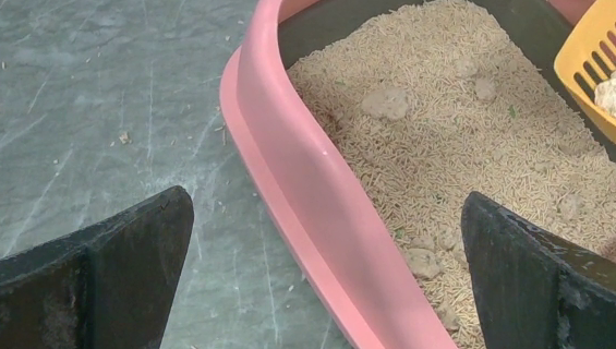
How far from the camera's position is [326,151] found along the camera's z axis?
0.250m

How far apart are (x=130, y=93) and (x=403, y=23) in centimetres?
23.7

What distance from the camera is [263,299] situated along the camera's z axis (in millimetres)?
344

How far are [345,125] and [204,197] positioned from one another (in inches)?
4.76

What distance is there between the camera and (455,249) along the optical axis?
33.2 cm

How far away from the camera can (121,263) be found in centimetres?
10.6

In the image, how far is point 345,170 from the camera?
247mm

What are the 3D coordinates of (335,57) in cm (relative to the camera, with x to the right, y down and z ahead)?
(2.3, -9.8, 38.6)

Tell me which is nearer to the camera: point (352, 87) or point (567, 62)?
point (567, 62)

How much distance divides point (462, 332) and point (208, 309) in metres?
0.177

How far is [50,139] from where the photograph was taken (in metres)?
0.382

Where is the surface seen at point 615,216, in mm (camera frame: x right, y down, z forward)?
(239, 33, 348)

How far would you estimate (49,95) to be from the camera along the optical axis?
39.5 cm

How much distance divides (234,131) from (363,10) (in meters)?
0.155

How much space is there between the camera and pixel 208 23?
418 mm

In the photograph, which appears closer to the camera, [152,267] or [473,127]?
[152,267]

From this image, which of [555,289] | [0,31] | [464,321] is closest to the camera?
[555,289]

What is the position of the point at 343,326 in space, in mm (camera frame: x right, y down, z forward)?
(21, 87, 275)

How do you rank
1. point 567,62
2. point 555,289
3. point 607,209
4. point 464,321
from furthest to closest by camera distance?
point 607,209
point 464,321
point 567,62
point 555,289

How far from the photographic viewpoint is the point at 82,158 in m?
0.377

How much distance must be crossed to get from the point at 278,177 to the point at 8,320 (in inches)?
8.82

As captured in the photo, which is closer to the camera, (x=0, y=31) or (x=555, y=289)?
(x=555, y=289)

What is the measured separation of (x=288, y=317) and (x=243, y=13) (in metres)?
0.263
